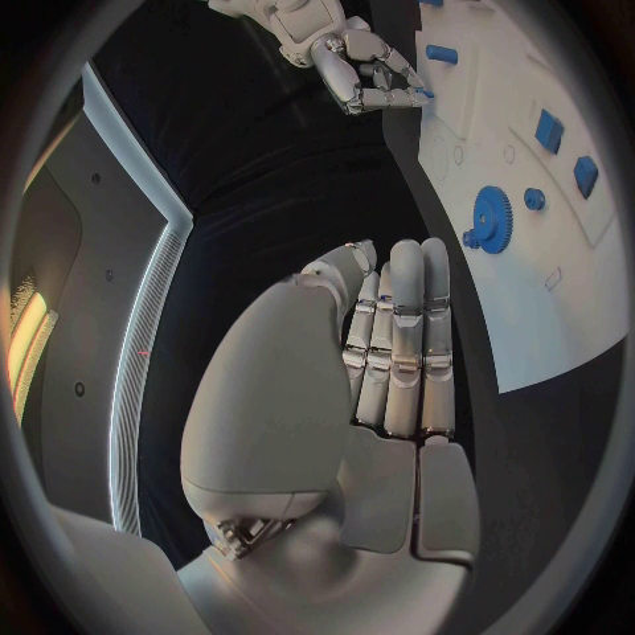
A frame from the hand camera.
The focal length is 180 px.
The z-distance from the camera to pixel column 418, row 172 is 315 mm.
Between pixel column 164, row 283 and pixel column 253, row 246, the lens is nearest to pixel column 253, row 246.
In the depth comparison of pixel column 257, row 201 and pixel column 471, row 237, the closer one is pixel column 471, row 237.
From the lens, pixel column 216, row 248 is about 1125 mm away.
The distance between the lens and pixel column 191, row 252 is 1305 mm.
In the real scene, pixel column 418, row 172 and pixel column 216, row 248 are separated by 1275 mm, point to point.
